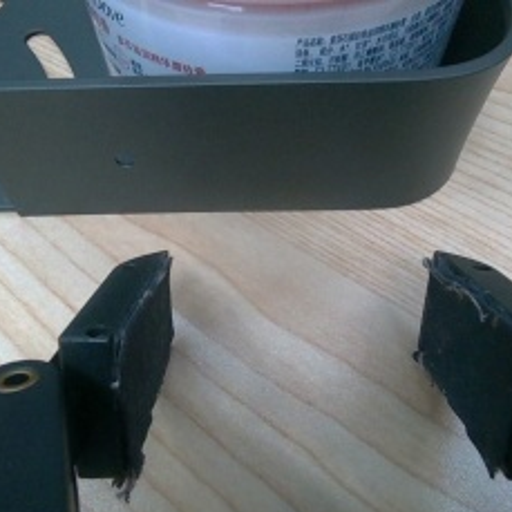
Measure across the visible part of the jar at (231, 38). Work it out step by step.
Actual size ≈ 7.8 cm
Endpoints: (99, 38), (448, 38)
Size in the image = 448 - 99 = 349 px
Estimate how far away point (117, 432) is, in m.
0.066
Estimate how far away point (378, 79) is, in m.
0.091
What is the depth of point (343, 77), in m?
0.091
